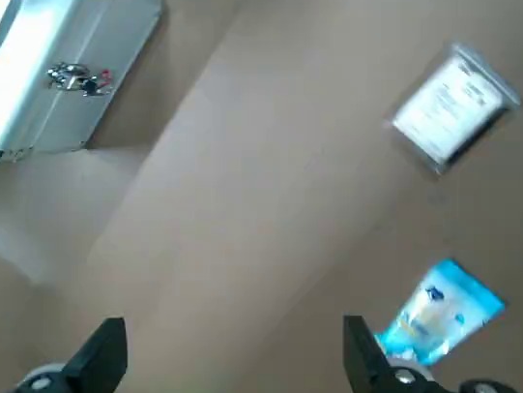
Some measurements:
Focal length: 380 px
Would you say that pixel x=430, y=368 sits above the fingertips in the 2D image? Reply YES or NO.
NO
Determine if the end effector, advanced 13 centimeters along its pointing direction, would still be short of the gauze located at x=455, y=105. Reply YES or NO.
YES
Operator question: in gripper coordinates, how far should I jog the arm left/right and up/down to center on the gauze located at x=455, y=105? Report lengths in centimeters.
right by 22, up by 12
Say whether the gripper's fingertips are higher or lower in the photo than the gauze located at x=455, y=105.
lower
